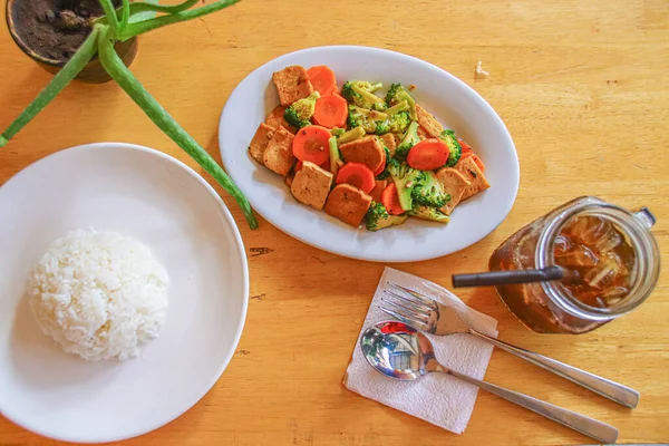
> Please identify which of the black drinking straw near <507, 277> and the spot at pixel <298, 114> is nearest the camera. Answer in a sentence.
Checking the black drinking straw near <507, 277> against the spot at pixel <298, 114>, the one with less depth is the black drinking straw near <507, 277>.
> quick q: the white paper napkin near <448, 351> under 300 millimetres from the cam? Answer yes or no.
no
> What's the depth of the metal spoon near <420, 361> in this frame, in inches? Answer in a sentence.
The camera sees the metal spoon near <420, 361> at a depth of 21.0 inches.
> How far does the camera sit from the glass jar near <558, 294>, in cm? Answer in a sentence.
The glass jar near <558, 294> has a depth from the camera of 48.7 centimetres.
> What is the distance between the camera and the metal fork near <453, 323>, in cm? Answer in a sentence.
Measured from the camera, the metal fork near <453, 323> is 53.8 centimetres away.
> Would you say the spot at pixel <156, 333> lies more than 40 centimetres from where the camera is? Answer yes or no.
yes
